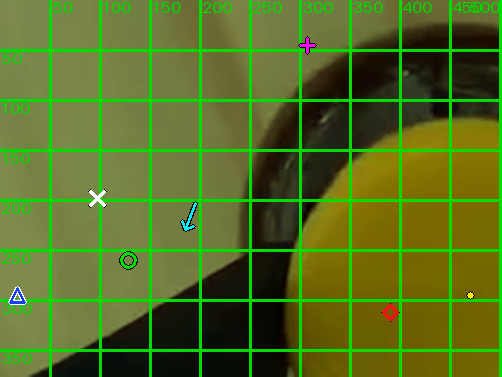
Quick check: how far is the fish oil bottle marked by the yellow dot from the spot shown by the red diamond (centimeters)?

~1.0cm

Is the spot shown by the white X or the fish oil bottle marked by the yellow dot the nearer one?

the fish oil bottle marked by the yellow dot

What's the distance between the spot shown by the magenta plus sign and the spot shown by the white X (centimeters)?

~7.8cm

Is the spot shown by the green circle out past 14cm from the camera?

yes

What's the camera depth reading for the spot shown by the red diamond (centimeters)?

~9.5cm

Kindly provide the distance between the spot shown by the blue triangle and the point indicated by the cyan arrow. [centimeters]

~5.6cm

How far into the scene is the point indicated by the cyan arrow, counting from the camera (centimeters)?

~24.3cm

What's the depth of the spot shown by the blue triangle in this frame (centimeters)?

~25.6cm

